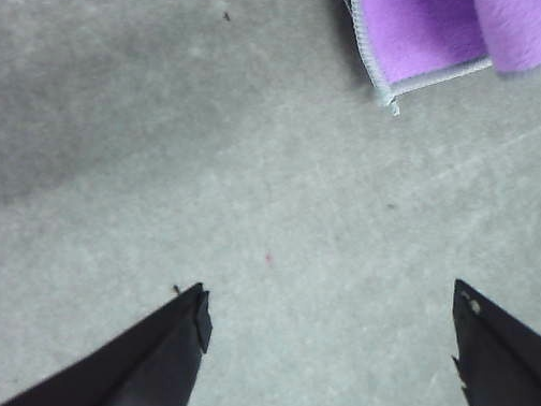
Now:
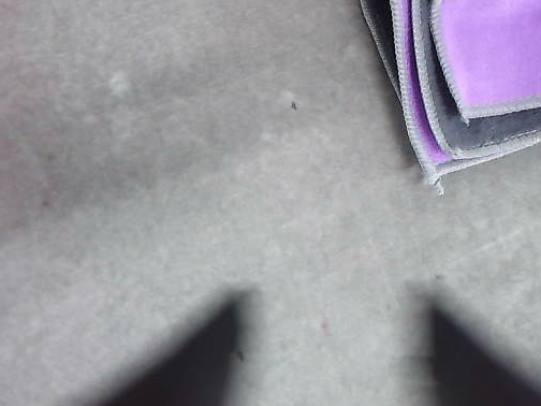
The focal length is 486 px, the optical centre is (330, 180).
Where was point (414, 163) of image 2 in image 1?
[366, 84]
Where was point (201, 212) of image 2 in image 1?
[124, 136]
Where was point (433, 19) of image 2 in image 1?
out of view
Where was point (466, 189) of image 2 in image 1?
[422, 113]
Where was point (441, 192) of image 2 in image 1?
[397, 113]
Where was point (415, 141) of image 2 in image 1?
[368, 58]
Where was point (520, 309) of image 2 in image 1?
[476, 238]
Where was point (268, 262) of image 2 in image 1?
[204, 192]
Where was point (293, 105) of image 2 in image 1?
[226, 16]
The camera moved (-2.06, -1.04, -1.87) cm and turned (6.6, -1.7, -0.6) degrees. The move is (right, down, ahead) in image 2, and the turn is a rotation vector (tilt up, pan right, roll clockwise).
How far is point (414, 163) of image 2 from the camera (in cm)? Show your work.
In image 1: (366, 84)
Lens distortion: small
Without the rotation = (366, 84) rotated by (-6.6, 1.7, 0.6) degrees = (381, 141)
Shift in x = 381 - 414 = -33 px
Pixels from centre = 381 - 330 = 51 px
Depth = (focal length × move right - pixels from centre × move ahead) / shift = (486 × (-2.06) - 51 × (-1.87)) / (-33) = (-1001.16 - (-95.37)) / (-33) = -905.79 / (-33) = 27.4 cm
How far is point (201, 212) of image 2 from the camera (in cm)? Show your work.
In image 1: (124, 136)
Lens distortion: small
Without the rotation = (124, 136) rotated by (-6.6, 1.7, 0.6) degrees = (142, 190)
Shift in x = 142 - 201 = -59 px
Pixels from centre = 142 - 330 = -188 px
Depth = (focal length × move right - pixels from centre × move ahead) / shift = (486 × (-2.06) - (-188) × (-1.87)) / (-59) = (-1001.16 - 351.56) / (-59) = -1352.72 / (-59) = 22.9 cm
